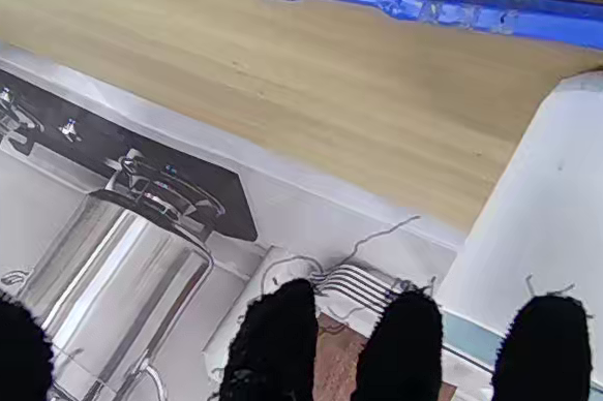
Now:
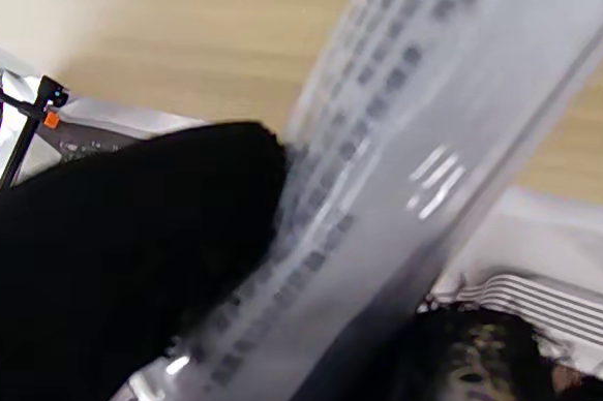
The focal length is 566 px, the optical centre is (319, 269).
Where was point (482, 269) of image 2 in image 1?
[332, 257]
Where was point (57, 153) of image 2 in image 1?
out of view
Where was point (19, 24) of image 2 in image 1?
out of view
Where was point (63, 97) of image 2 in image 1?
out of view
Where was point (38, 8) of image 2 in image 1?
out of view
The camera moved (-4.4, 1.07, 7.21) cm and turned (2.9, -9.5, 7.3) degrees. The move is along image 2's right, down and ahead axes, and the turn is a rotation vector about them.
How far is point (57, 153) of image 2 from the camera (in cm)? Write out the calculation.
Match in image 1: out of view, so can't triangulate
Depth ≈ 97.3 cm
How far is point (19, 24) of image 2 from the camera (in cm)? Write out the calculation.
Match in image 1: out of view, so can't triangulate
Depth ≈ 63.7 cm
